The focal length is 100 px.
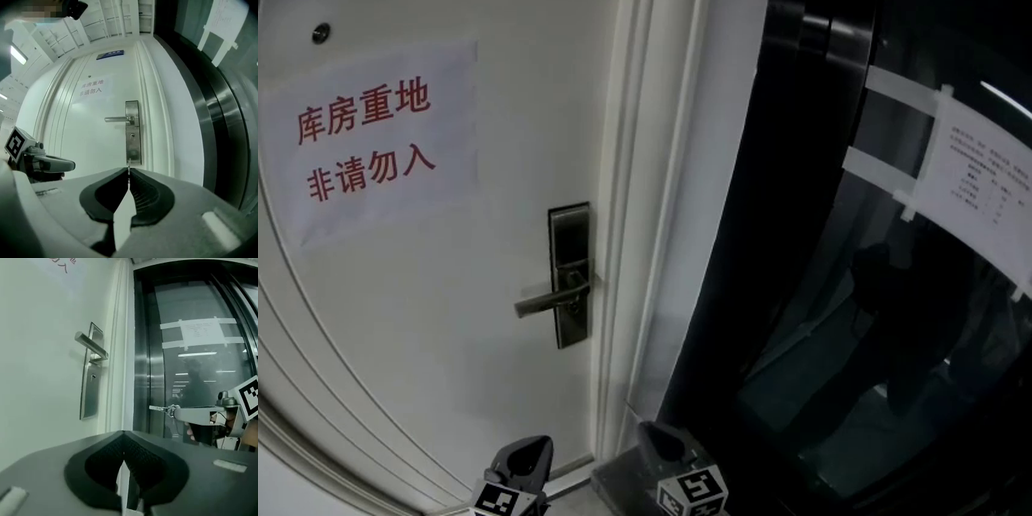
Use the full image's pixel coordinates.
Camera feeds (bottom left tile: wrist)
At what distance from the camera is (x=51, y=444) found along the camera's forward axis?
187mm

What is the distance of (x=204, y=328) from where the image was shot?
0.602 meters

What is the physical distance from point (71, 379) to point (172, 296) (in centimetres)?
110.1

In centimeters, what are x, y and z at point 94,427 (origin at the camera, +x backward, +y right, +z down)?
(-33.1, -12.0, 14.2)

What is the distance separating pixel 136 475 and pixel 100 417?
0.946ft

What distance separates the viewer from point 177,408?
8.31 inches

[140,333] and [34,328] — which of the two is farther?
[140,333]

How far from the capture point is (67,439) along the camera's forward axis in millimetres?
232

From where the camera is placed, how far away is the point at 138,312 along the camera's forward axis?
0.680 metres

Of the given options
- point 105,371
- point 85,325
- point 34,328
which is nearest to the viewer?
point 34,328

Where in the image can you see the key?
(162, 409)

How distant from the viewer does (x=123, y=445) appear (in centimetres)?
10.0

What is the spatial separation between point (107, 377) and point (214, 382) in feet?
2.204

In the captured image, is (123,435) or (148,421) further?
(148,421)

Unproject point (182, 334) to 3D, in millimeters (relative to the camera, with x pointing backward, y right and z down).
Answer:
(-664, 408, -389)

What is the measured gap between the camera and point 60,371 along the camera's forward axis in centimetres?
21.8

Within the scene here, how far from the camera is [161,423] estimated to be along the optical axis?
657 millimetres

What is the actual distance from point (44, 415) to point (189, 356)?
80.9cm
